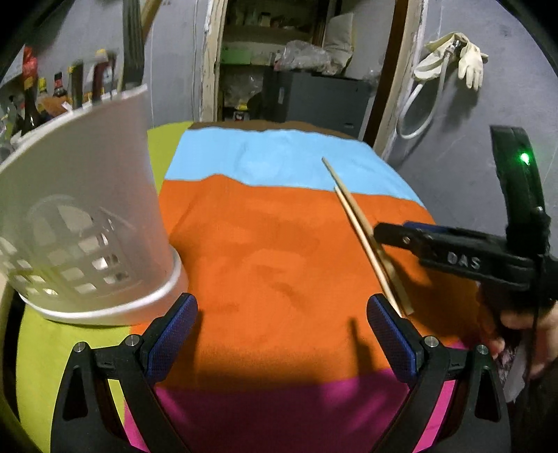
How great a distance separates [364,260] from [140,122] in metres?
0.183

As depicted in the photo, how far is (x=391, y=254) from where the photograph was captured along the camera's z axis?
186 millimetres

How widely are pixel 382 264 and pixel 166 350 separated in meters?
0.172

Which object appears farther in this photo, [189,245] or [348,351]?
[189,245]

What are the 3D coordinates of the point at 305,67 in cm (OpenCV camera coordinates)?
(13.3, -89.2, 87.4)

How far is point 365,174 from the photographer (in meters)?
0.281

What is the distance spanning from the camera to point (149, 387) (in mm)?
44

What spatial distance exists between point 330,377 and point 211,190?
0.622 feet

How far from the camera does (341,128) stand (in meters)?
1.075

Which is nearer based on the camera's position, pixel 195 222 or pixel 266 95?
pixel 195 222

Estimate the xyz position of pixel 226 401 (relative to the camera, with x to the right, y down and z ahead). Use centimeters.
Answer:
(-2.9, 9.1, 8.8)

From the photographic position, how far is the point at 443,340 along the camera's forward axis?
123 millimetres

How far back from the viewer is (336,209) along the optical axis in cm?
21.8

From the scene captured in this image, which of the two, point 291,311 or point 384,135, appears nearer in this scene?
point 291,311

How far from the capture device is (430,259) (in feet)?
0.367

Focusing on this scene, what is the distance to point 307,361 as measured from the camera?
0.113 meters

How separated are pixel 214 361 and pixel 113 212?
0.315 feet

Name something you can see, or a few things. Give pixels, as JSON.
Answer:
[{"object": "white slotted plastic utensil holder", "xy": [82, 215]}]
